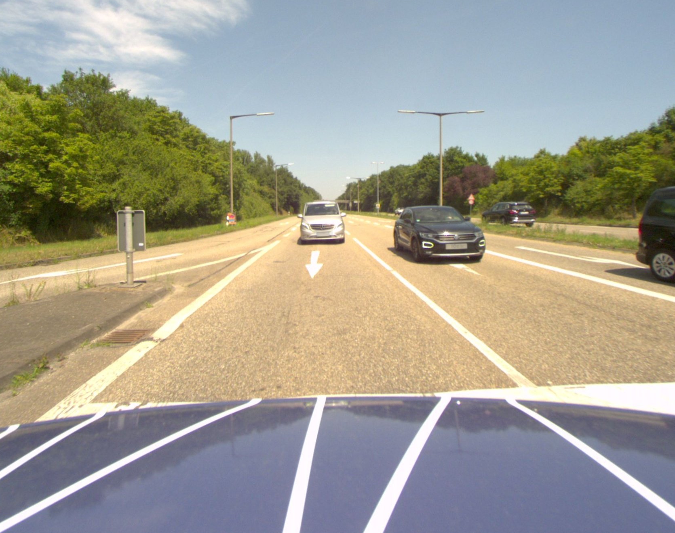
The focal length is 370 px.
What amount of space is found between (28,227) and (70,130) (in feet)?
17.3

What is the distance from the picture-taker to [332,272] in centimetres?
962

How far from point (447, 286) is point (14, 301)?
27.4 ft

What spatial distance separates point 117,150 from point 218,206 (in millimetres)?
14881

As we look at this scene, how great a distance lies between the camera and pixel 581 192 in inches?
1411

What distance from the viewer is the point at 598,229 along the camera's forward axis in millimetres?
22509

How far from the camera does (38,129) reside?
51.6ft

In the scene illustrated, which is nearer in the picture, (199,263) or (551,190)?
(199,263)

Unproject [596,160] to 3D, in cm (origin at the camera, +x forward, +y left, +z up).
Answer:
(4044, -2839, 1179)

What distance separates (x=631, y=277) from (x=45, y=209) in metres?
22.9

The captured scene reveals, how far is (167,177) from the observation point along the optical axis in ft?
75.9

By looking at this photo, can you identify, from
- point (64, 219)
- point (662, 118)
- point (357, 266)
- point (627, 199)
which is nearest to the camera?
point (357, 266)

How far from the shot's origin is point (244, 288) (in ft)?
25.4

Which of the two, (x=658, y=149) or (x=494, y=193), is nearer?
(x=658, y=149)

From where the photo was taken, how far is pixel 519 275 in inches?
343

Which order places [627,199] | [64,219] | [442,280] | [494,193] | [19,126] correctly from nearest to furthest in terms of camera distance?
1. [442,280]
2. [19,126]
3. [64,219]
4. [627,199]
5. [494,193]

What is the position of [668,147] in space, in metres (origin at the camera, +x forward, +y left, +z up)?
(32.76, -29.26, 10.70)

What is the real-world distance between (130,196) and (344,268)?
59.9 feet

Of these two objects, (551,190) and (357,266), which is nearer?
(357,266)

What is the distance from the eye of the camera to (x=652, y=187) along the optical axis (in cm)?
3087

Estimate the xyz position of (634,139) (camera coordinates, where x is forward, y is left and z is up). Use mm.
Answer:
(34579, -27919, 12063)

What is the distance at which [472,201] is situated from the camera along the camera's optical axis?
4732 cm

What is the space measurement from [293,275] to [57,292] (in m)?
4.98
